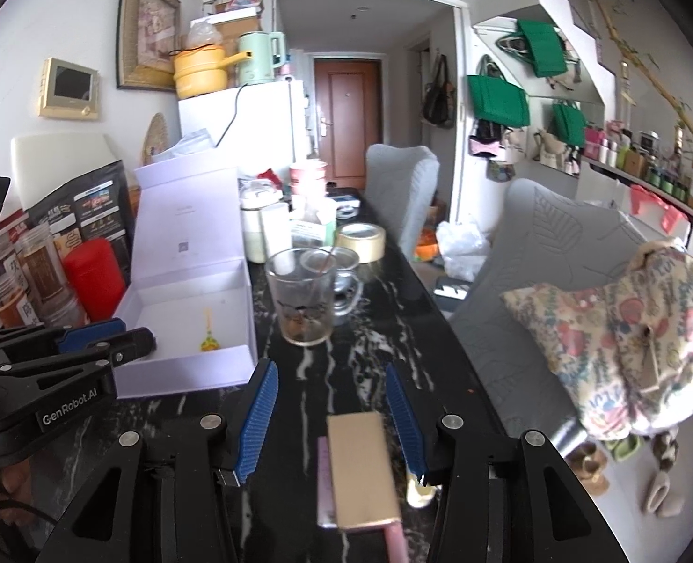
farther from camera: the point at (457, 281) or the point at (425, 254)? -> The point at (425, 254), it's more distant.
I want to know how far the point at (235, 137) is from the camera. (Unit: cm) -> 95.9 cm or so.
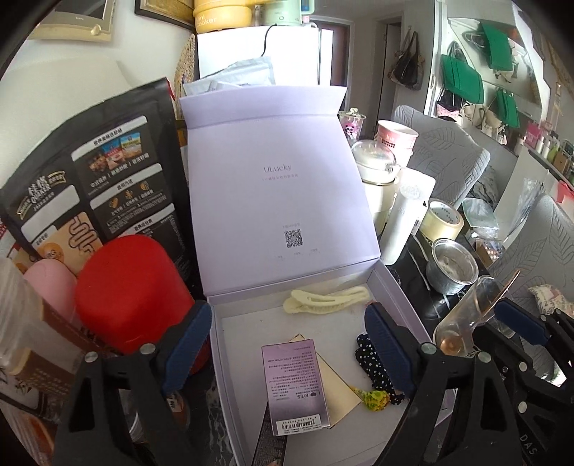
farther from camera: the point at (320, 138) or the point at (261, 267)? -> The point at (320, 138), it's more distant.
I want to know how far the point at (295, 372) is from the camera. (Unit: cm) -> 17.4 cm or so.
